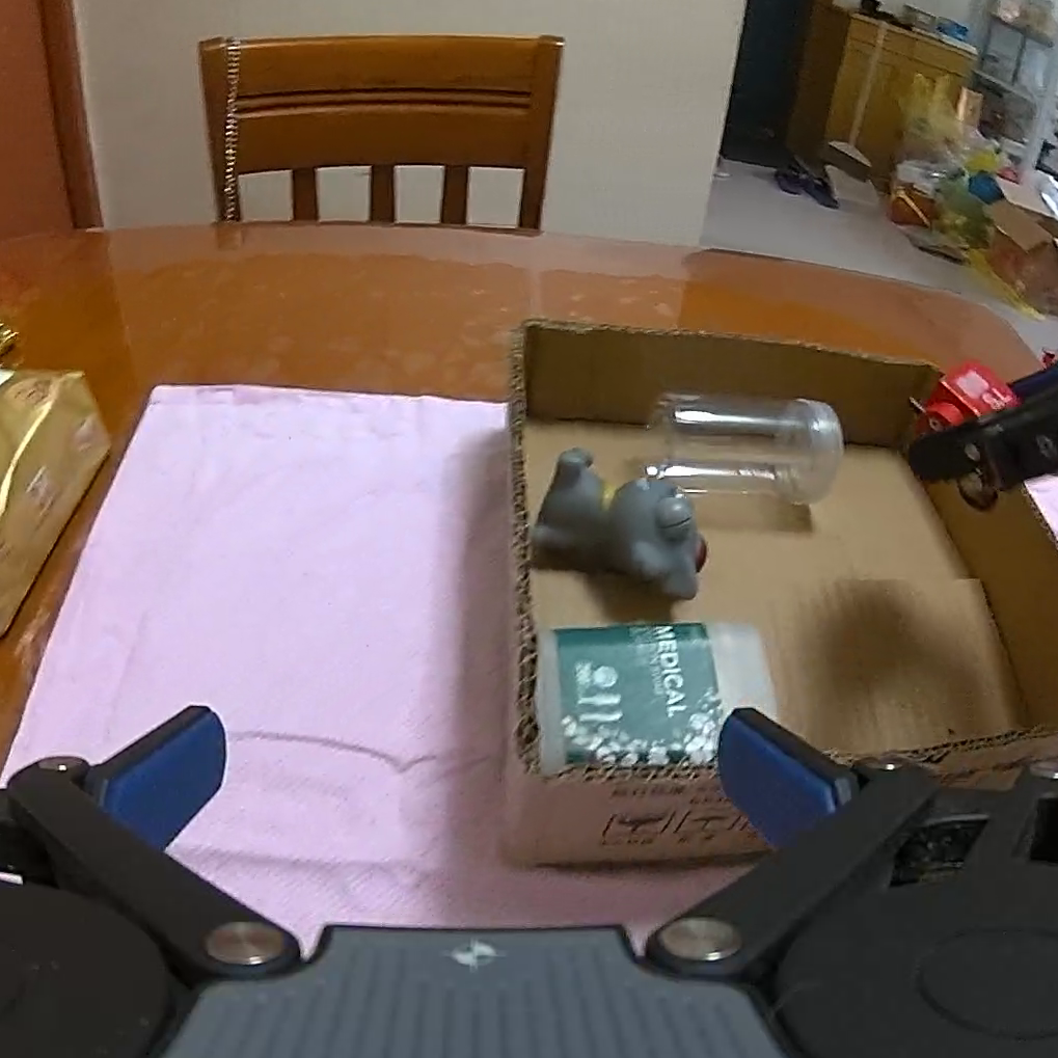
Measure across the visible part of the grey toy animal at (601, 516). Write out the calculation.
Physical size ≈ 7.0 cm
Edges: (543, 500), (705, 545)
Size in pixels = √((705 − 543)² + (545 − 500)²) = 168 px
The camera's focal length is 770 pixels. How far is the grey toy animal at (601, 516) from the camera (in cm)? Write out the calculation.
Distance = focal length × physical size / size in pixels = 770 × 7.0 / 168 = 32.1 cm
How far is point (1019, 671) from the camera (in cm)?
29.5
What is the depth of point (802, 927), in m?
0.06
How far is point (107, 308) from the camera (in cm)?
50.2
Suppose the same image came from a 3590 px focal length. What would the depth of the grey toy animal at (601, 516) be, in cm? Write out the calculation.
Distance = focal length × physical size / size in pixels = 3590 × 7.0 / 168 = 149.6 cm
